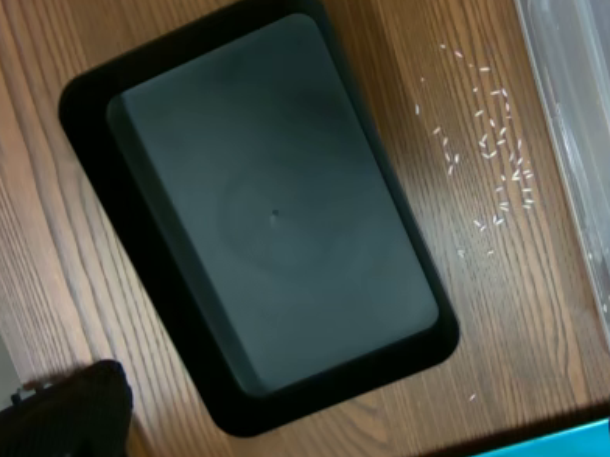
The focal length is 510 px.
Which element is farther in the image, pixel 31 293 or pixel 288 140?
pixel 31 293

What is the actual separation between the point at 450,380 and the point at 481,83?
0.225 metres

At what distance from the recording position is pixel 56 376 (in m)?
0.433

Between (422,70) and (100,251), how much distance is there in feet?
0.904

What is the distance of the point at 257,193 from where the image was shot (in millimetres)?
379

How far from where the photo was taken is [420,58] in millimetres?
343

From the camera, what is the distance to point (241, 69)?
1.190 ft

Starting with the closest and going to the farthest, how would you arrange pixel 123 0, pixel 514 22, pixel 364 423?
1. pixel 514 22
2. pixel 123 0
3. pixel 364 423

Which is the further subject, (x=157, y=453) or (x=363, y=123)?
(x=157, y=453)

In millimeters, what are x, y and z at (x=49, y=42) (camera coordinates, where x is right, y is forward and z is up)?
(-182, 384, 134)

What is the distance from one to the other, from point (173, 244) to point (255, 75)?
0.140 meters

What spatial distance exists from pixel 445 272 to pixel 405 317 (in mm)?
46

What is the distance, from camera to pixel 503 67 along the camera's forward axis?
33.5cm

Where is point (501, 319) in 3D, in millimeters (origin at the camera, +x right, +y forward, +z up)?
(149, 369, -69)

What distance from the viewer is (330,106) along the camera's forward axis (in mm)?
357

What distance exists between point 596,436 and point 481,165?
0.767ft

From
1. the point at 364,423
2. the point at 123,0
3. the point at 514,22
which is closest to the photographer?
the point at 514,22

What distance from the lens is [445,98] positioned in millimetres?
346

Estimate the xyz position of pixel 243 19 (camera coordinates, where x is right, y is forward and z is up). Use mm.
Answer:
(-41, 345, 142)

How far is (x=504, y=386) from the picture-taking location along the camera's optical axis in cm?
37.8

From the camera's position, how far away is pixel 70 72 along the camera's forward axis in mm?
385

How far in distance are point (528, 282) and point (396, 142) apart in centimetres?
14.4

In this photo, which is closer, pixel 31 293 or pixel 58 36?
pixel 58 36
